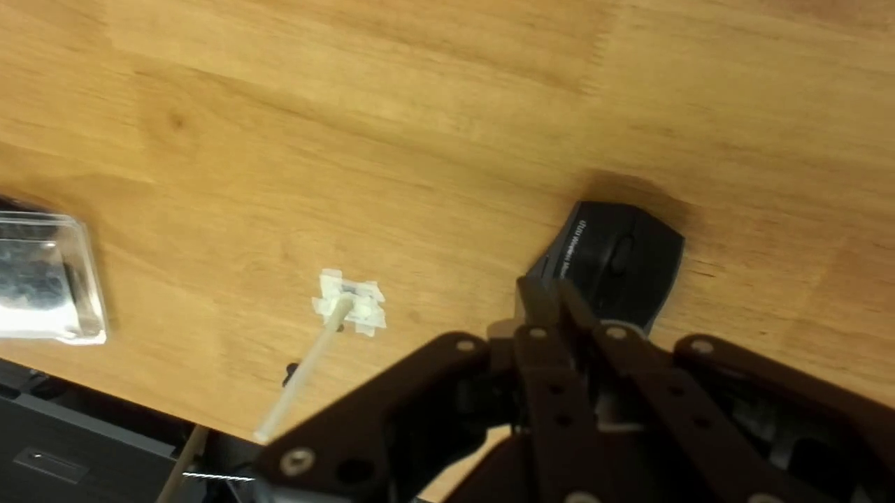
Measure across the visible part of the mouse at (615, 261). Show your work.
True span ≈ 5.6 cm
Endpoints: (561, 229), (669, 292)
Apparent span = √((669 - 561)² + (292 - 229)²) = 125 px
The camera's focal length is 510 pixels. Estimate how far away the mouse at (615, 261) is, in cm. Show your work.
Depth = focal length × true span / apparent span = 510 × 5.6 / 125 = 22.8 cm
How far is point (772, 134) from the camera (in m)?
0.21
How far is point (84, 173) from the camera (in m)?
0.31
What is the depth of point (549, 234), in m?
0.26
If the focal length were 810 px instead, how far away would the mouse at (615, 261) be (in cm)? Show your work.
Depth = focal length × true span / apparent span = 810 × 5.6 / 125 = 36.3 cm
